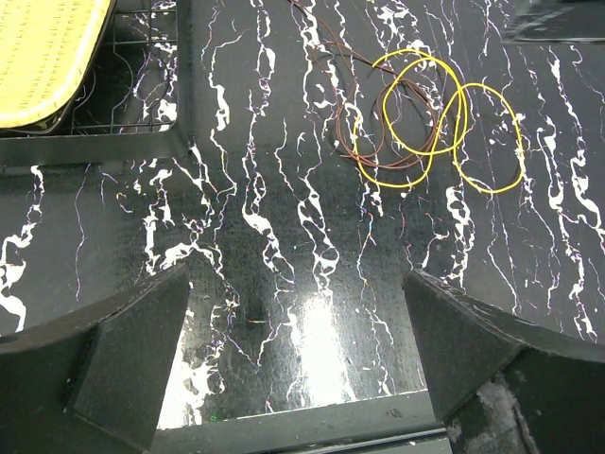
Input: How far is the point at <319, 157> from me, looking through this camera in metres? Number only.
Output: 0.39
Input: Is it more than 0.53 m from the camera to the point at <274, 78>?
Output: no
Input: What is the range offset of the point at <445, 34> behind the point at <225, 280> in metres? Number only.
Output: 0.11
